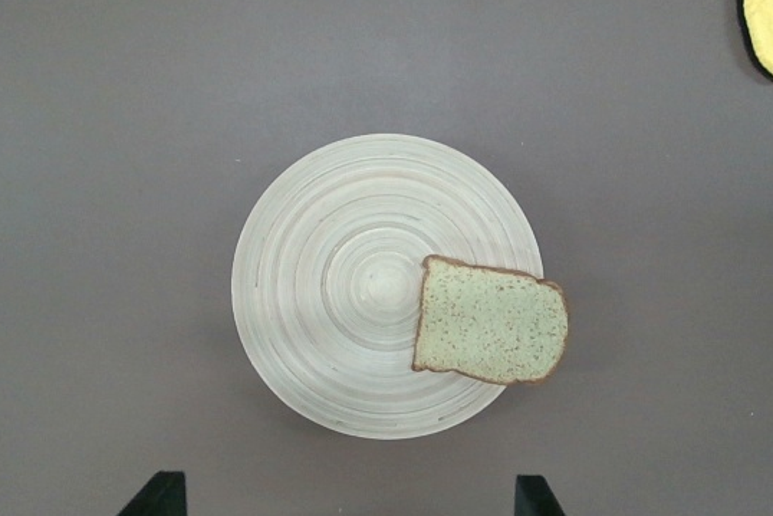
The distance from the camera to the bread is 527 millimeters.
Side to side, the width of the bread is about 138 millimeters.
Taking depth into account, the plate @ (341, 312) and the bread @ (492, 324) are 151 millimeters apart.
